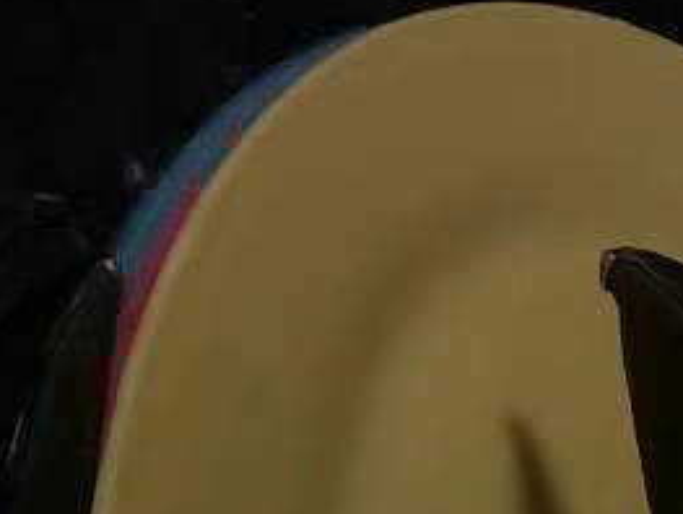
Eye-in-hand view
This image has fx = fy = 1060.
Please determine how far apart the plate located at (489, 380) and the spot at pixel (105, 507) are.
6.9 cm
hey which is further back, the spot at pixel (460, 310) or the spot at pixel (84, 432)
The spot at pixel (460, 310)
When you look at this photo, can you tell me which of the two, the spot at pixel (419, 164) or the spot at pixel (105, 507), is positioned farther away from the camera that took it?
The spot at pixel (419, 164)
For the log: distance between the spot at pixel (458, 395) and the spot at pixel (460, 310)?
1.2 cm
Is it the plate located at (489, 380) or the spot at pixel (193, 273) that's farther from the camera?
The plate located at (489, 380)
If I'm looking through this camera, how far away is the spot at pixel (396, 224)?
14.3 cm
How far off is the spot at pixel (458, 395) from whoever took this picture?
14.6 cm
